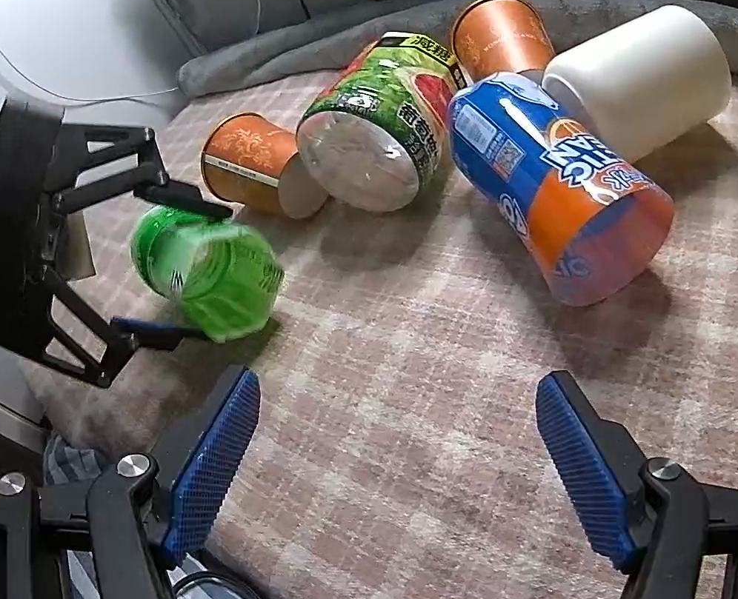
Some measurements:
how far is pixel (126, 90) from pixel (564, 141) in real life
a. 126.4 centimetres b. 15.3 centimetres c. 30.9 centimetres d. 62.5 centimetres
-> d
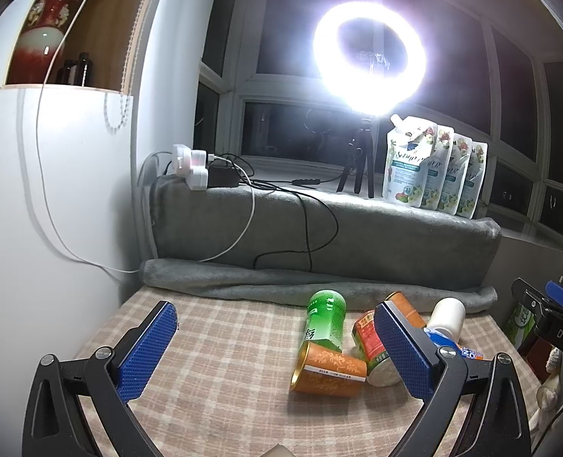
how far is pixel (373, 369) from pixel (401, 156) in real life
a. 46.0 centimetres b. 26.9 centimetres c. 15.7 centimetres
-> a
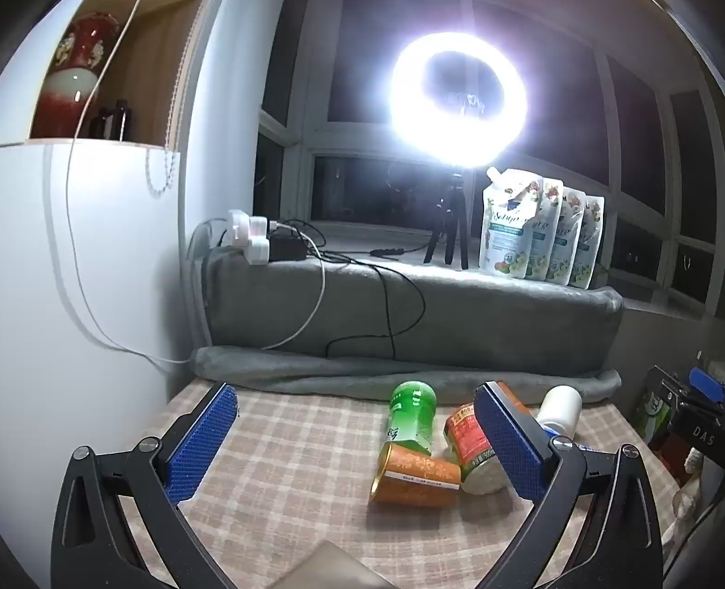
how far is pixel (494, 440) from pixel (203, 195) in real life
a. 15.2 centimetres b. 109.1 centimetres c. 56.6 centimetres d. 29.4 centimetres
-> c
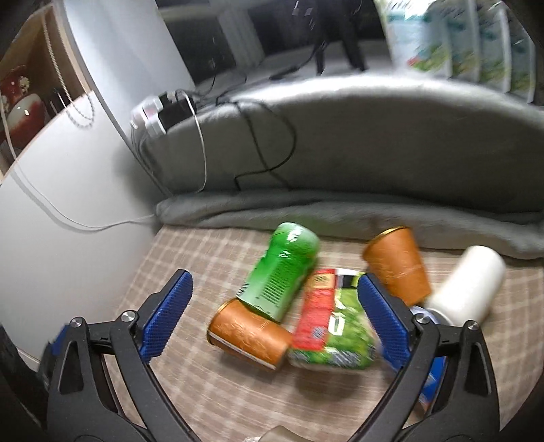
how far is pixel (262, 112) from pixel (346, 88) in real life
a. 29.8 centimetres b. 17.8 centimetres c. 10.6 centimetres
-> c
